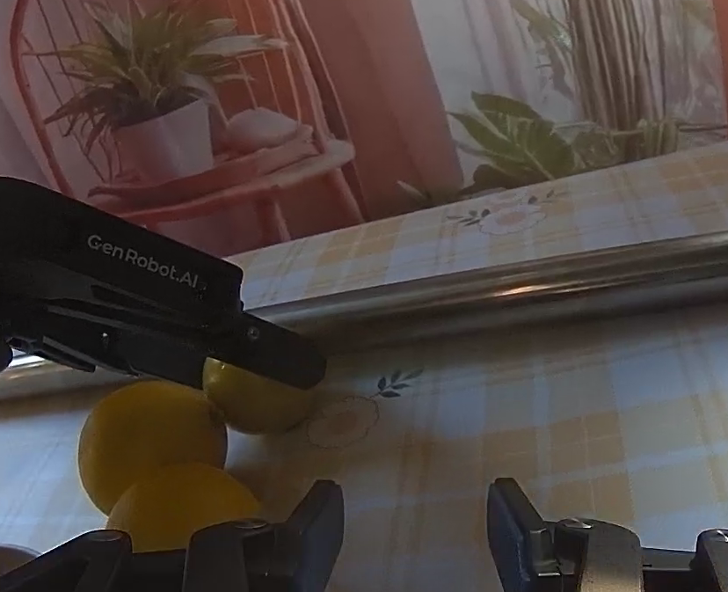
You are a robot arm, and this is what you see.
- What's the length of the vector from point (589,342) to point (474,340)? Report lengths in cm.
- 5.0 centimetres
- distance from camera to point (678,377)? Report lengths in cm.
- 21.4 centimetres
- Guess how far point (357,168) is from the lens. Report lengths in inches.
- 28.2 inches
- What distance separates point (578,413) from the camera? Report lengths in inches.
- 8.6 inches
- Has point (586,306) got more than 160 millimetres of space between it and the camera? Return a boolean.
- True
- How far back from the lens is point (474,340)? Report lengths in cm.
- 27.5 centimetres
